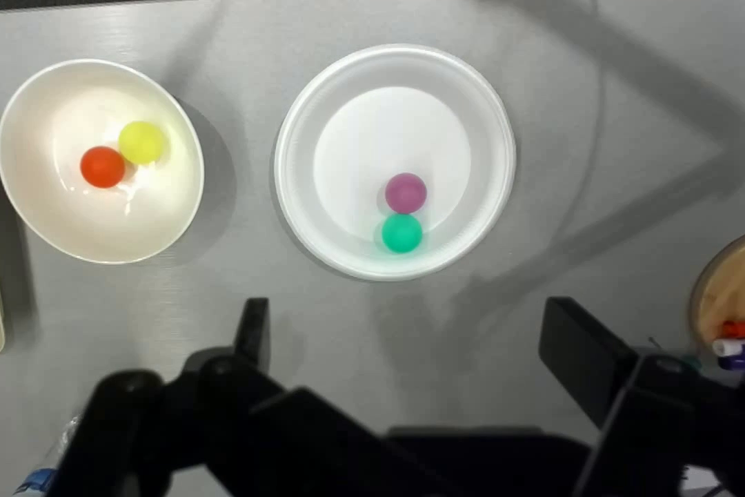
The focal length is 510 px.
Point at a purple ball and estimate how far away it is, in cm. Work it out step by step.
Location: (405, 192)
Opposite edges: (384, 193), (426, 193)
Span in the image = 426 − 384 = 42 px
True span ≈ 3.9 cm
Depth = focal length × true span ÷ span in the image = 510 × 3.9 ÷ 42 = 47.4 cm
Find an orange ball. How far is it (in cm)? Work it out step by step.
Location: (103, 166)
Opposite edges: (103, 146), (103, 188)
Span in the image = 188 − 146 = 42 px
True span ≈ 3.8 cm
Depth = focal length × true span ÷ span in the image = 510 × 3.8 ÷ 42 = 46.1 cm
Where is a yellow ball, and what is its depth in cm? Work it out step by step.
Location: (142, 141)
Opposite edges: (118, 143), (167, 143)
Span in the image = 167 − 118 = 49 px
True span ≈ 4.4 cm
Depth = focal length × true span ÷ span in the image = 510 × 4.4 ÷ 49 = 45.8 cm
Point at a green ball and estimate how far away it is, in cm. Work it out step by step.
Location: (401, 233)
Opposite edges: (380, 233), (423, 233)
Span in the image = 423 − 380 = 43 px
True span ≈ 4.1 cm
Depth = focal length × true span ÷ span in the image = 510 × 4.1 ÷ 43 = 48.6 cm
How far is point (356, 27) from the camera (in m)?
0.460
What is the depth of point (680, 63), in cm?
46.2
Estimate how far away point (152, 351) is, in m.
0.580
